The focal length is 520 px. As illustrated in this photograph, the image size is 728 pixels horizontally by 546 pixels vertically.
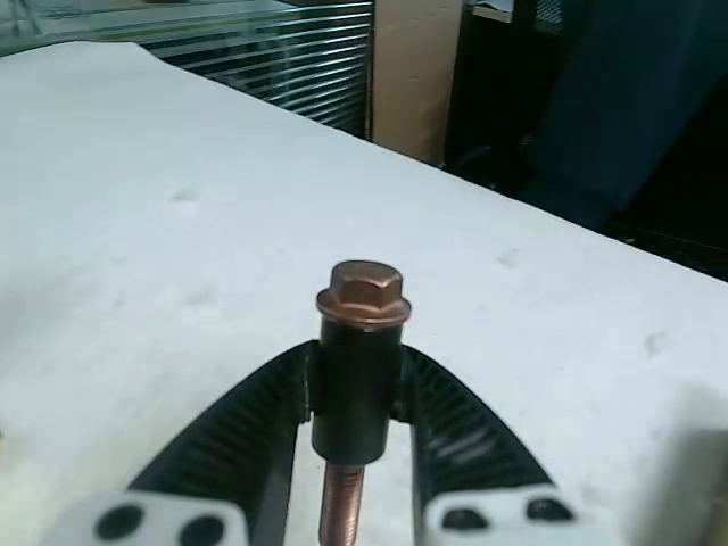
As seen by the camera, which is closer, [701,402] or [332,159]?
[701,402]

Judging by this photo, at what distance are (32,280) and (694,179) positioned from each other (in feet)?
1.710

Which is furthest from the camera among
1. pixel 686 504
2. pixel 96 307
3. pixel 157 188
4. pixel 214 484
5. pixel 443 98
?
pixel 443 98

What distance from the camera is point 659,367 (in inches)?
11.56

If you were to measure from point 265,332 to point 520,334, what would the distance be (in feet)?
0.486

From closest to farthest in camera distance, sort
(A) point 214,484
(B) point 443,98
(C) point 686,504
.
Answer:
(A) point 214,484 < (C) point 686,504 < (B) point 443,98

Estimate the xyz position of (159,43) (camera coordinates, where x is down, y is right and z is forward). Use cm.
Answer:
(-29.3, -26.4, 68.6)

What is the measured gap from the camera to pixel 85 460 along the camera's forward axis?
0.223m

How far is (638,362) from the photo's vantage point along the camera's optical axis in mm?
295

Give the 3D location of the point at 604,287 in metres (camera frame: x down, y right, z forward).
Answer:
(0.015, 0.164, 0.346)

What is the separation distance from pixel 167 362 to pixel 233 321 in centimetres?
4.3

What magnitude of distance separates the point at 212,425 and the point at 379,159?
39.0 centimetres

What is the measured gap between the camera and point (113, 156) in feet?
1.379

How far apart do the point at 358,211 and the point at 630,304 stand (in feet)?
0.648

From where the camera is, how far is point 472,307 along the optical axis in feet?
1.045

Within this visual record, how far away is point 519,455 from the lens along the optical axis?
91 mm

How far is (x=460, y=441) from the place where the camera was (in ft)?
0.311

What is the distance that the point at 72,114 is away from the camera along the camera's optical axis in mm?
472

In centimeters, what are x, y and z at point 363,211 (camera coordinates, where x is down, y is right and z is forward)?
(-4.2, 0.3, 39.6)

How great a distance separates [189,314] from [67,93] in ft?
1.139

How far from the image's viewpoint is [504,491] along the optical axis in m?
0.082

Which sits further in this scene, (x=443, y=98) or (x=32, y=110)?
(x=443, y=98)

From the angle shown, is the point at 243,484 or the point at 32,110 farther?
the point at 32,110
